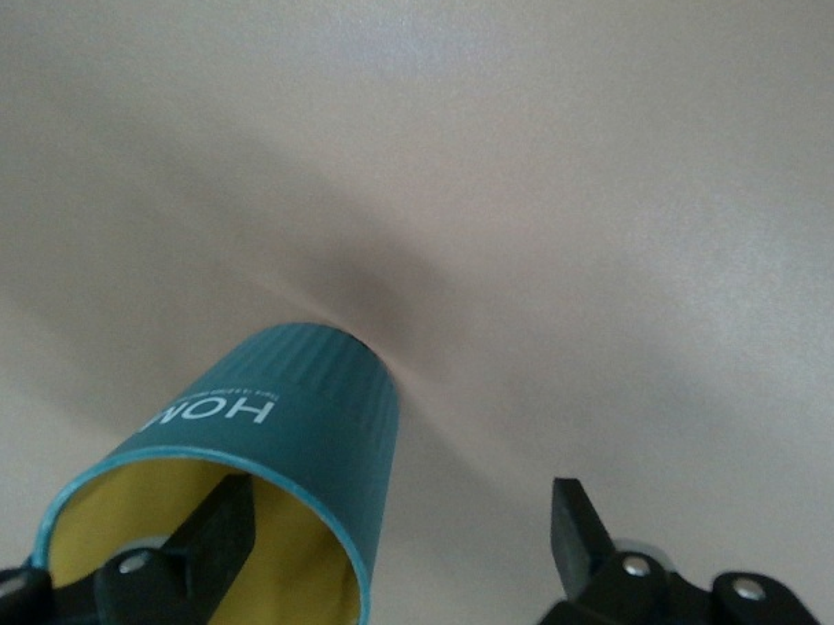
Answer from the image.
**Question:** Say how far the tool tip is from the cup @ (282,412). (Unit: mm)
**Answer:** 49

